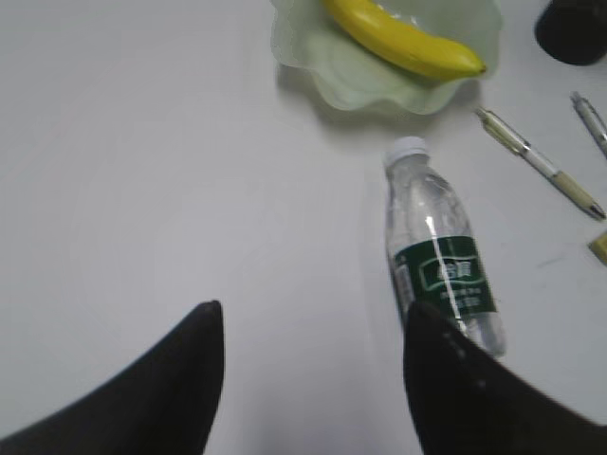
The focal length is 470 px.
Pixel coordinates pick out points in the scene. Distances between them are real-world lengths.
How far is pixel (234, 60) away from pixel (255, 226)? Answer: 0.176 m
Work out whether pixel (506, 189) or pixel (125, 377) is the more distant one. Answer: pixel (506, 189)
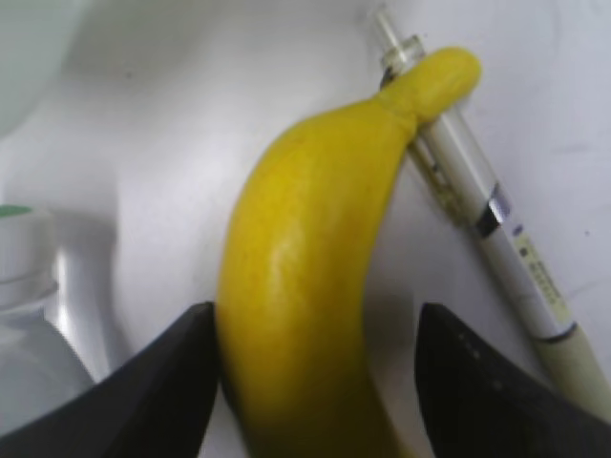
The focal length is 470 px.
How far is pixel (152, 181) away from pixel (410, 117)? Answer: 0.070 m
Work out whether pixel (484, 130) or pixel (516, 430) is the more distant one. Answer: pixel (484, 130)
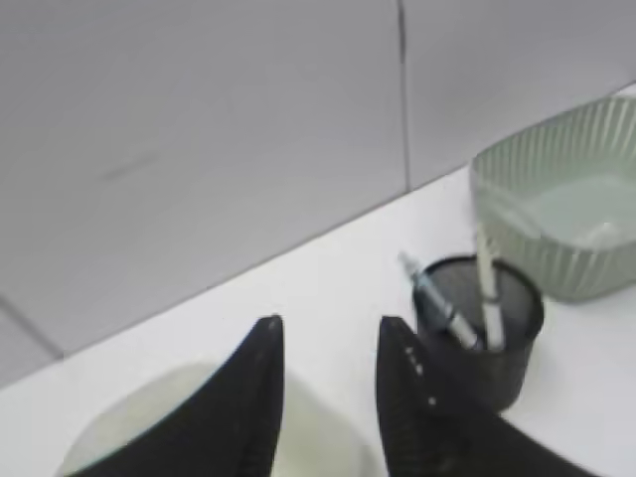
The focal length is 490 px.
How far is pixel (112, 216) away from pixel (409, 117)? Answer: 0.315 m
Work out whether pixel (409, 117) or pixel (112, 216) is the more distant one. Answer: pixel (409, 117)
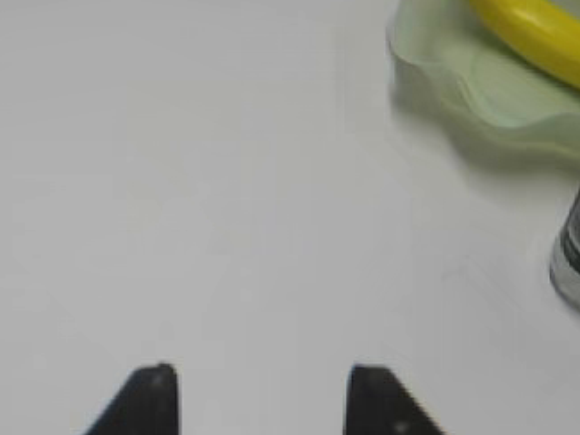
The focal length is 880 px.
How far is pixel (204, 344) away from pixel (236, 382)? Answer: 0.025 m
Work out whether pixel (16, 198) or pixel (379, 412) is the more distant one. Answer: pixel (16, 198)
